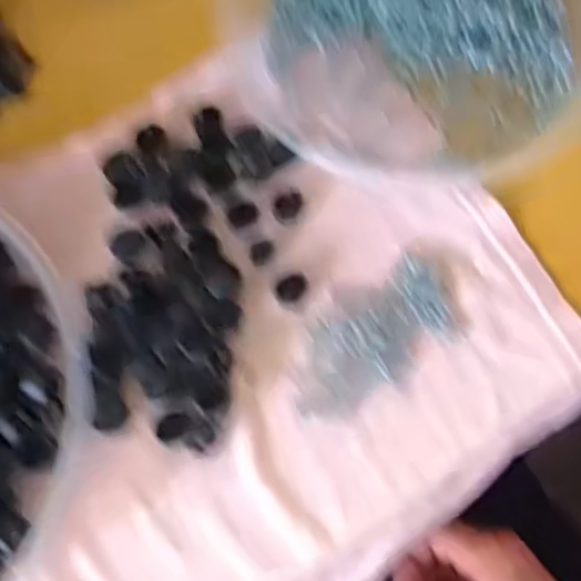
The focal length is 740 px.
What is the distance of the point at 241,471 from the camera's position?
33.8cm

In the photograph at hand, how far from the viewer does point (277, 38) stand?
0.39 m

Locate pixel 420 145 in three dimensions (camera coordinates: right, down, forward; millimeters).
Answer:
(68, -76, 379)

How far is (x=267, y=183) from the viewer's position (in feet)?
1.22

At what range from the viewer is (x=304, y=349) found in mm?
351

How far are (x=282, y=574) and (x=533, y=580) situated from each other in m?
0.14

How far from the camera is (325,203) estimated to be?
1.215ft

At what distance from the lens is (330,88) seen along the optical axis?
388 mm

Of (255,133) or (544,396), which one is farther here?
(255,133)

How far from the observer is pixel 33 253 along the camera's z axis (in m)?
0.33

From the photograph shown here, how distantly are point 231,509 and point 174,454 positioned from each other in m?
0.04

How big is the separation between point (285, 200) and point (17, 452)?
0.17m

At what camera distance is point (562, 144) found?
37.0cm

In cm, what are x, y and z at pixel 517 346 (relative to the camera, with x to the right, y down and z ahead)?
(10.8, 2.6, 35.0)

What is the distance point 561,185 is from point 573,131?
7.3cm

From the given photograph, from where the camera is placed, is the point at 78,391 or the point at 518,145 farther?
the point at 518,145

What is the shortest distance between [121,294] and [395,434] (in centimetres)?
14.5

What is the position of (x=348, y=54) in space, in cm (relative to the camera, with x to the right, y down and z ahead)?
(3.2, -12.8, 39.1)

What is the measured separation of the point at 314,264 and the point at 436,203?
70 mm

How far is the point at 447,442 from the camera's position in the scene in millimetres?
339

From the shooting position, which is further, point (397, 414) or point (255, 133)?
point (255, 133)
